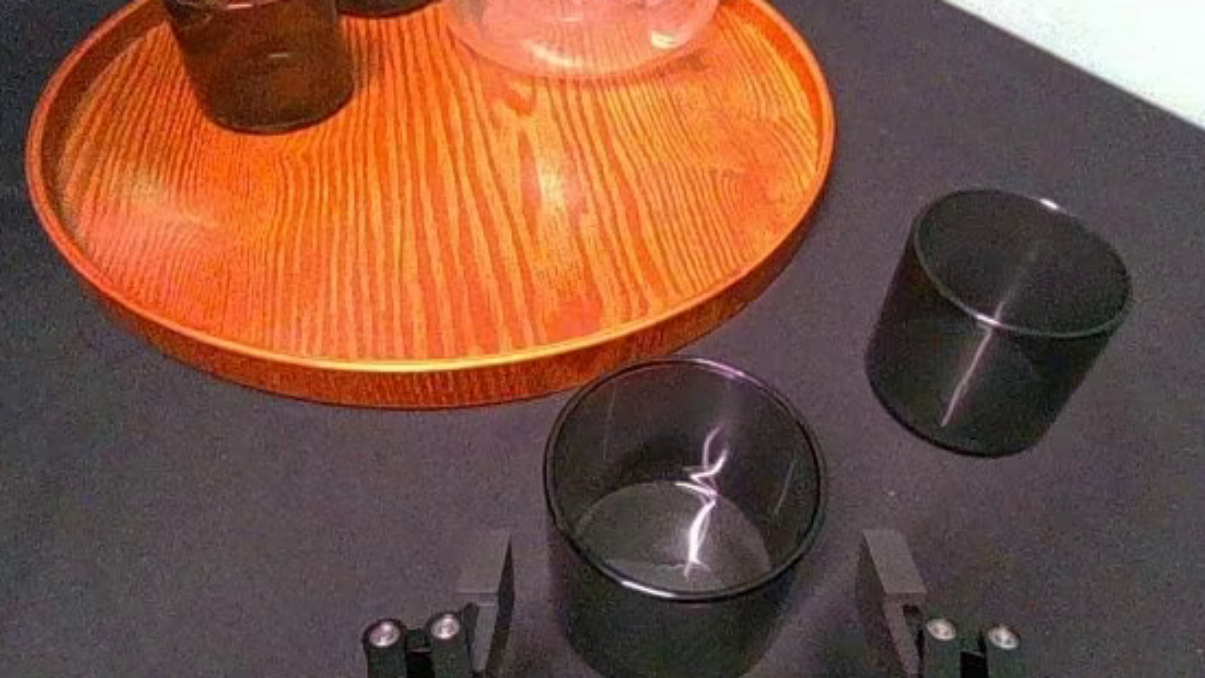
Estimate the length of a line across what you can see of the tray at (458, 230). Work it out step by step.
Actual span ~ 28.6 cm
Edges: (32, 203), (823, 194)
Span in the image = sqrt((823 - 32)**2 + (203 - 194)**2) = 791 px
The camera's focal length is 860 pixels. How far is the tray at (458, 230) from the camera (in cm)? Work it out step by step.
Depth = focal length * actual span / span in the image = 860 * 28.6 / 791 = 31.1 cm
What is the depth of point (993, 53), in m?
0.448
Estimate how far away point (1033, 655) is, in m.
0.228
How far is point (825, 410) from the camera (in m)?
0.281
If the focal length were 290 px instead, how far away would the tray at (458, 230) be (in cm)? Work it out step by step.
Depth = focal length * actual span / span in the image = 290 * 28.6 / 791 = 10.5 cm
